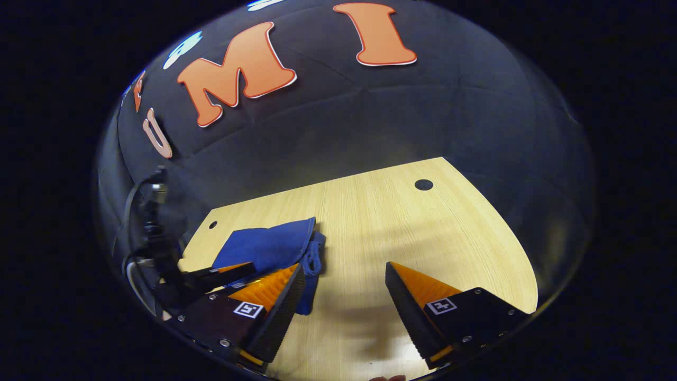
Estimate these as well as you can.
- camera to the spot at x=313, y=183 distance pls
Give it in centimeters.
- 62.1cm
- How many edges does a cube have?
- 12 edges
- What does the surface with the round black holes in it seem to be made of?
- Light-coloured wood
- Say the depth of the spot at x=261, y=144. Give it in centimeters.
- 48.1cm
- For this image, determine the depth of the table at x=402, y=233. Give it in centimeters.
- 34.0cm
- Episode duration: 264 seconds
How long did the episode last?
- 264 seconds
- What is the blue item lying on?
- The table
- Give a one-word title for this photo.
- Workspace
